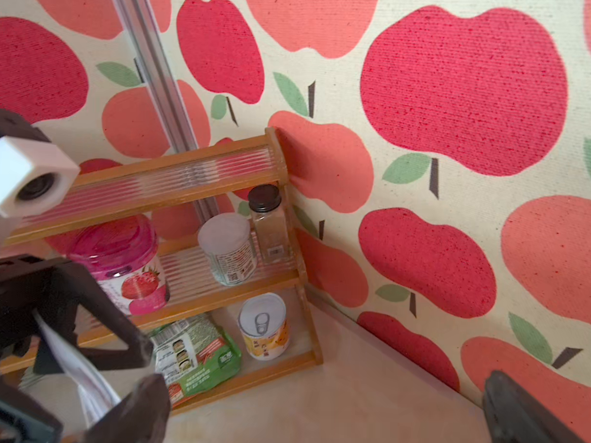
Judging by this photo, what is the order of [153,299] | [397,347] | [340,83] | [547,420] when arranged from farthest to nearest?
[397,347], [153,299], [340,83], [547,420]

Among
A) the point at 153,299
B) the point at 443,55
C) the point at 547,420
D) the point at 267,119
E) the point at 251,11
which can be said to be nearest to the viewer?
the point at 547,420

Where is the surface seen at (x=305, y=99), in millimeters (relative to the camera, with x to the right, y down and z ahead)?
(15, -148, 417)

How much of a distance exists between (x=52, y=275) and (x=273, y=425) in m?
0.380

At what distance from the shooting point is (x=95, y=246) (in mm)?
389

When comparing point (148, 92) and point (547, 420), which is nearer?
point (547, 420)

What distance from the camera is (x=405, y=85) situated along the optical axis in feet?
1.036

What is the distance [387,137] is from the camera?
1.181 ft

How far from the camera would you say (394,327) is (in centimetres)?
52.7

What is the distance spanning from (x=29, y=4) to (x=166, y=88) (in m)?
0.199

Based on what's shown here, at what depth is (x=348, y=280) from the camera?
0.552 meters

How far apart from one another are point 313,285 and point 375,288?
0.515 ft

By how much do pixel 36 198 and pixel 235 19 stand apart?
0.357 m

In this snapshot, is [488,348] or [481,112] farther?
[488,348]

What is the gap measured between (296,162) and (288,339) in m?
0.267

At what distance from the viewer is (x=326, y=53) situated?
1.181 feet

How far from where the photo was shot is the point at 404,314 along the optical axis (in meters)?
0.497

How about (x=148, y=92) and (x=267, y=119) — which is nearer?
(x=267, y=119)

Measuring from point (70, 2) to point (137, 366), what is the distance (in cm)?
50.7

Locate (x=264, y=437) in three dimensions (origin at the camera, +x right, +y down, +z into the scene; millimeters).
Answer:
(-39, 279, 469)

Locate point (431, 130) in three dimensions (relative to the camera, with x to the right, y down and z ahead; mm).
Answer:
(142, -88, 322)

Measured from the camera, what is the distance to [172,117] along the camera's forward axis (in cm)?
63.6

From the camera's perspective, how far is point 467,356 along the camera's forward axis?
448 millimetres
